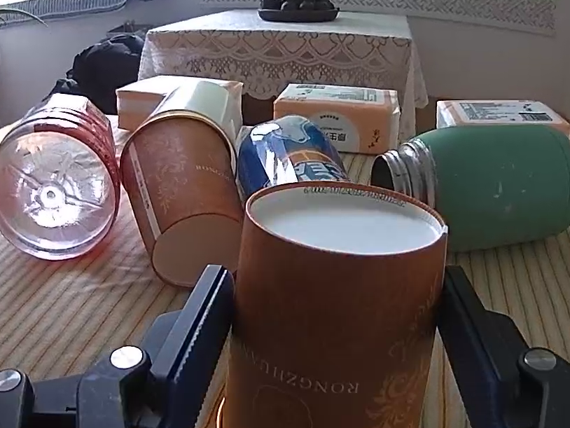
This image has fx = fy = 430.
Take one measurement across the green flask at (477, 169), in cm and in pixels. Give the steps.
True size ≈ 7.2 cm
Opposite edges: (477, 125), (477, 250)
Apparent size = 250 - 125 = 125 px
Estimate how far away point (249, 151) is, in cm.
25.2
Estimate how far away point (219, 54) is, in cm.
105.9
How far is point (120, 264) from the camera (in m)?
0.224
